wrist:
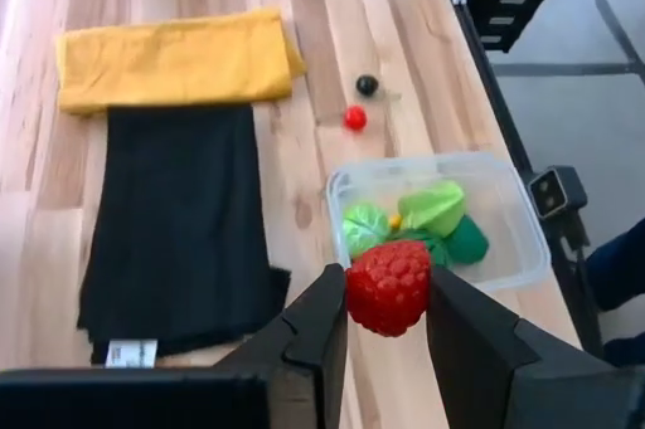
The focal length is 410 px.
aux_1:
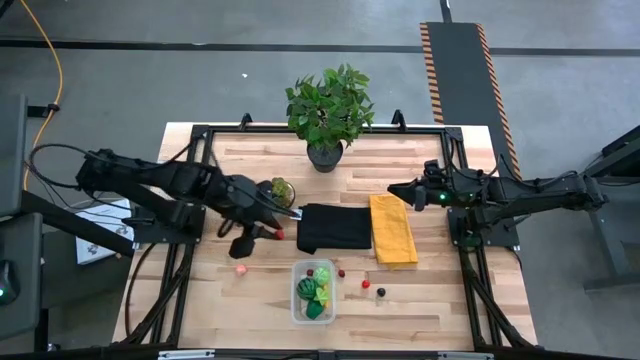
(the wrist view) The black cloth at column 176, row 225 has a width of 15 cm.
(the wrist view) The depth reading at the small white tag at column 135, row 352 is 32 cm.
